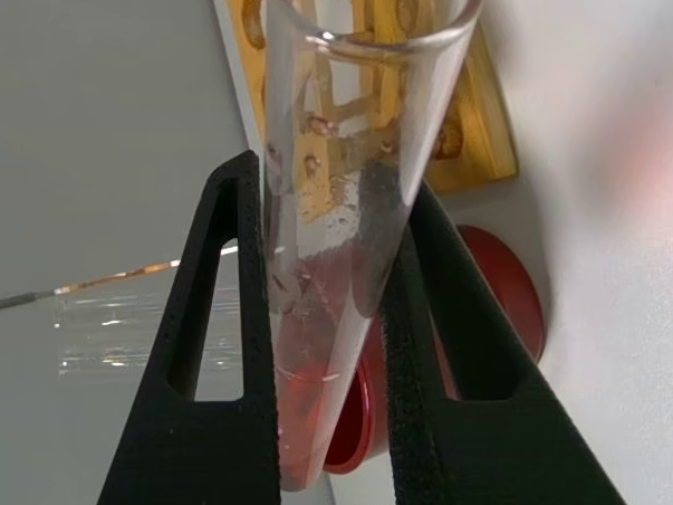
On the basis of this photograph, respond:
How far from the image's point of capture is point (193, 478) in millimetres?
74

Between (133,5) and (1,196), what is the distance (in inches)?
5.76

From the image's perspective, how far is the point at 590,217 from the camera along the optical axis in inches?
10.31

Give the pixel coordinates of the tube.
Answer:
[367,32]

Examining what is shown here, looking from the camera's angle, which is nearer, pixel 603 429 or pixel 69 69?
pixel 603 429

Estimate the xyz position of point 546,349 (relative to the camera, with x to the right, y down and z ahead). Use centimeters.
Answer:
(8.0, 3.7, 29.4)

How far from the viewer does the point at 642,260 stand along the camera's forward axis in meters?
0.25

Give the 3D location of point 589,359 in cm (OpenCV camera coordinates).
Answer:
(9.1, 3.8, 27.8)

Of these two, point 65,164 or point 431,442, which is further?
point 65,164

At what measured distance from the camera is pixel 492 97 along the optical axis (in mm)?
279

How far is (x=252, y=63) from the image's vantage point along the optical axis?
0.838 ft

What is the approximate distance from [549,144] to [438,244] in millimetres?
174

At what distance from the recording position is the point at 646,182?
241mm

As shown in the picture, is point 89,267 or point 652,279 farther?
point 89,267

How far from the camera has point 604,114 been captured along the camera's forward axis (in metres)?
0.25

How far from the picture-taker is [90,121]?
414 mm

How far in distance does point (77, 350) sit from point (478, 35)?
0.899ft

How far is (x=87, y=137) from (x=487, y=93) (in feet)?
0.81
